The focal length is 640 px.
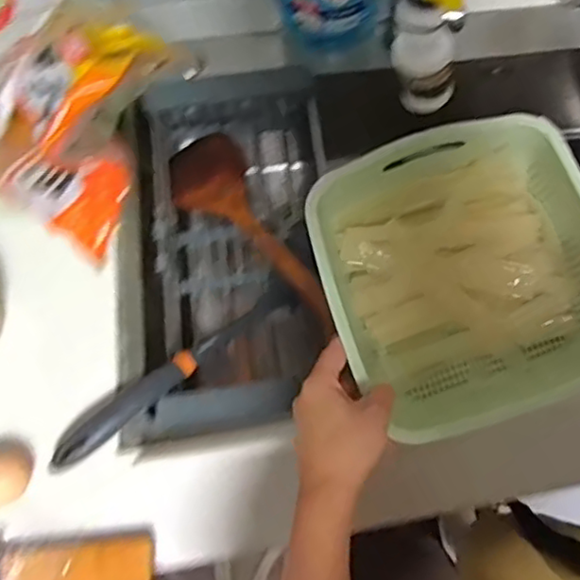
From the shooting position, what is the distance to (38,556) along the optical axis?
1.906 feet

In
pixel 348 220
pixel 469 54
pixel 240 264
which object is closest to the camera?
pixel 348 220

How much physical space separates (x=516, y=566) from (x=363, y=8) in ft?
1.85

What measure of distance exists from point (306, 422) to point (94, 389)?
13.69 inches

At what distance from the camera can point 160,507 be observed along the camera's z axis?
1.984 feet

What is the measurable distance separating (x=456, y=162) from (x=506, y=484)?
12.97 inches

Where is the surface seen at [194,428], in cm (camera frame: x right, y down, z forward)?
(-8.4, 12.4, 63.4)

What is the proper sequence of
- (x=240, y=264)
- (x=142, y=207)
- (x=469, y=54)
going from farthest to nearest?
(x=469, y=54) → (x=240, y=264) → (x=142, y=207)

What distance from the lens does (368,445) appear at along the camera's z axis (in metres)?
0.45

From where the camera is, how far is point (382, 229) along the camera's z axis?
582 mm

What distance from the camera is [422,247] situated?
0.58 metres

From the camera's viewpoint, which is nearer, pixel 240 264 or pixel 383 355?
pixel 383 355

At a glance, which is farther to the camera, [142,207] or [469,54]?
[469,54]

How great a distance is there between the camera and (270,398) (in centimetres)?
66.6

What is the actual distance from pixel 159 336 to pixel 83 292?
0.14 meters

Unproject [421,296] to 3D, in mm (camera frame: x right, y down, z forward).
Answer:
(123, 4, 584)

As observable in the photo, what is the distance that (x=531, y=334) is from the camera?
0.58 meters

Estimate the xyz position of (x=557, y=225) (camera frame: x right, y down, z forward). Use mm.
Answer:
(252, -61, 570)

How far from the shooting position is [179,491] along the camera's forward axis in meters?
0.61

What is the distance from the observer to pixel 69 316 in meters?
0.74

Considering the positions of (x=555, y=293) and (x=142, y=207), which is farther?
(x=142, y=207)

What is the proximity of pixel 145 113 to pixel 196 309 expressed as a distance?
0.741 ft

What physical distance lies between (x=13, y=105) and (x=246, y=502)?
388 millimetres
